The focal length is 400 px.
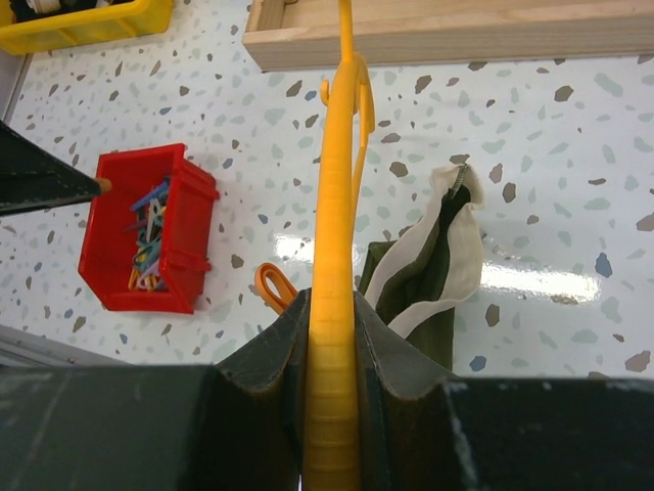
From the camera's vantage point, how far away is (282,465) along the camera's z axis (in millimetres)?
72

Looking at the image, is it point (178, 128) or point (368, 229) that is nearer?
point (368, 229)

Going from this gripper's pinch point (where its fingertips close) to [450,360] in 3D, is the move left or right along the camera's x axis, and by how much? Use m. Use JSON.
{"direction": "right", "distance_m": 0.108}

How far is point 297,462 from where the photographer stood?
0.084 meters

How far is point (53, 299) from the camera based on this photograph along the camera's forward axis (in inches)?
21.71

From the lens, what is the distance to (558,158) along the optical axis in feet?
1.253

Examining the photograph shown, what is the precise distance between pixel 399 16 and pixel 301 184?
22.6 centimetres

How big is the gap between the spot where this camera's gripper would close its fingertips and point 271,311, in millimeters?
305

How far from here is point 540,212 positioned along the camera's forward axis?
1.236 feet

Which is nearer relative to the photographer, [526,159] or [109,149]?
[526,159]

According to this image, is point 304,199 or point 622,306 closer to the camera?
point 622,306

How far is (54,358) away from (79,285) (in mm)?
99

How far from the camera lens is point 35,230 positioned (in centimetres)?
59.3

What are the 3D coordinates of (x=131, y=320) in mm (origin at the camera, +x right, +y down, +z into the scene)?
(-255, 86, 500)

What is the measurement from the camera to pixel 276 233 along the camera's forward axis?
0.461 metres

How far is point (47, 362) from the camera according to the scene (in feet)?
1.733

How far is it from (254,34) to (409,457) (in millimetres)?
515

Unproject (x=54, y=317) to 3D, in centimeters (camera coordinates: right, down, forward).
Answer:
(-38.3, 9.0, 54.3)

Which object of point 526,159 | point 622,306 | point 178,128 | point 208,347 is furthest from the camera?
point 178,128

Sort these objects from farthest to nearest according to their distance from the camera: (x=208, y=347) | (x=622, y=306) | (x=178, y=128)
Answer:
(x=178, y=128)
(x=208, y=347)
(x=622, y=306)

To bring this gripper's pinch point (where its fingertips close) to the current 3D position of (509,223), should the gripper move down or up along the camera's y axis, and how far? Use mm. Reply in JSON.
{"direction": "up", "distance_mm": 45}

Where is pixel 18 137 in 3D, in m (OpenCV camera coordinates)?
(-0.244, -0.088, 0.307)

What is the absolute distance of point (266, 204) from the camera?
18.68 inches

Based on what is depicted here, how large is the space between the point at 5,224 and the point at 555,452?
0.793 m

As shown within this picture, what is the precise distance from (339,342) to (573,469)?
7.2 cm

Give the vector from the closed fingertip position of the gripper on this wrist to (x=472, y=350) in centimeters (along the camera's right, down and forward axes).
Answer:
(12.8, 7.3, 22.1)

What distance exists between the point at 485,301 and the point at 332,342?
31.2 centimetres
